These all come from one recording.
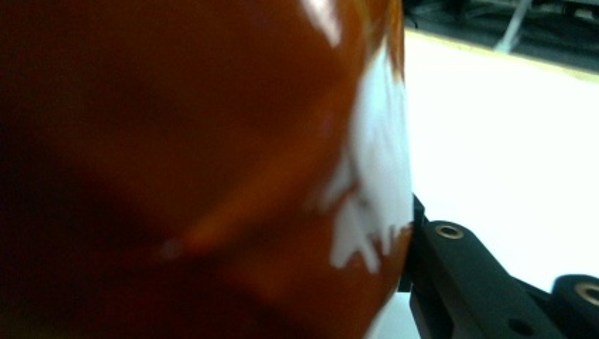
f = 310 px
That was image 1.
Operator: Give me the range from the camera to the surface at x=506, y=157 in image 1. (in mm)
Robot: 286 millimetres, roughly.
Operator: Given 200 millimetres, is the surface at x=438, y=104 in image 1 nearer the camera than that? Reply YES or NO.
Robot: NO
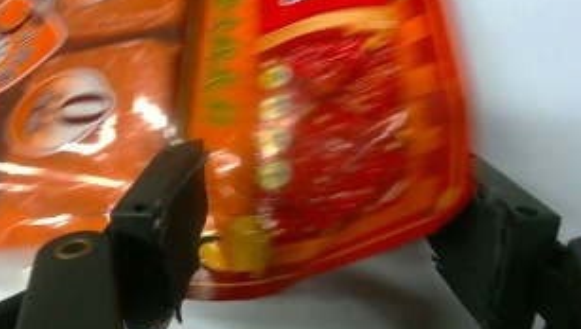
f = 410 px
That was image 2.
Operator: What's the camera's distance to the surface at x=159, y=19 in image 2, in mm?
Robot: The camera is 171 millimetres from the surface at x=159, y=19 in image 2.
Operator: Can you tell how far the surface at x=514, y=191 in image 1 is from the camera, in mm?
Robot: That's 260 millimetres.
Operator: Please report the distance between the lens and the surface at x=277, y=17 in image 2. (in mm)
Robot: Looks like 154 millimetres.
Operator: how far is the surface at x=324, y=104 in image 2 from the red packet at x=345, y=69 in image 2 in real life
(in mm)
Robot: Roughly 14 millimetres in a straight line.
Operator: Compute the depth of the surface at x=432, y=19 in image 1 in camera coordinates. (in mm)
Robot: It's 1747 millimetres away.
